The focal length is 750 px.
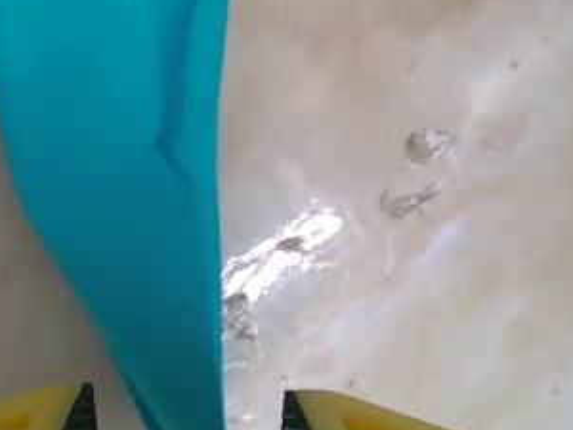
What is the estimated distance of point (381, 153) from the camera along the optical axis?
0.435ft

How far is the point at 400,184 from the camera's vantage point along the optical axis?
135mm

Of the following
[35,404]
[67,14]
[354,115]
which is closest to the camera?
[35,404]

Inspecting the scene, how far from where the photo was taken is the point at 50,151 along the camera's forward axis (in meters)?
0.10

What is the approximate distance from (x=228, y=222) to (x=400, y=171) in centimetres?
3.3

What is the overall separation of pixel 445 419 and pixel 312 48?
73 millimetres

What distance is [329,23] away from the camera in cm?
12.4

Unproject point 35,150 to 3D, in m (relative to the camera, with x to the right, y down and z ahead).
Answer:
(-0.036, -0.009, 0.104)

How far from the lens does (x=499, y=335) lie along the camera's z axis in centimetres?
15.1

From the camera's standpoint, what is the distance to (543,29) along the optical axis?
146mm

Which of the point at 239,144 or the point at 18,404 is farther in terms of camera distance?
the point at 239,144

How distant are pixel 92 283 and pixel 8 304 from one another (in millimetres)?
12

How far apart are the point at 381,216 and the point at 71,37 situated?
0.06 metres

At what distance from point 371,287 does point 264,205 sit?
0.085 ft

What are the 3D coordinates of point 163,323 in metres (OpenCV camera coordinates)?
(-0.019, 0.016, 0.115)

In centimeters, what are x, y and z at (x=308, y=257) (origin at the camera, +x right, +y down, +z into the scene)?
(0.3, 0.7, 12.9)

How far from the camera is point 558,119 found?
150mm

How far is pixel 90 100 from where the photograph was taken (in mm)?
106

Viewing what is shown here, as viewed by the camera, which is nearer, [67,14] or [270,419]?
[67,14]

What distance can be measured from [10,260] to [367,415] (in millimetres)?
54

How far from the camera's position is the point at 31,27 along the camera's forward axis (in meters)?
0.10

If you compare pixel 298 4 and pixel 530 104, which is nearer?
pixel 298 4

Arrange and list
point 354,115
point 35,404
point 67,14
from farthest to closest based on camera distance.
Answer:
point 354,115 > point 67,14 > point 35,404
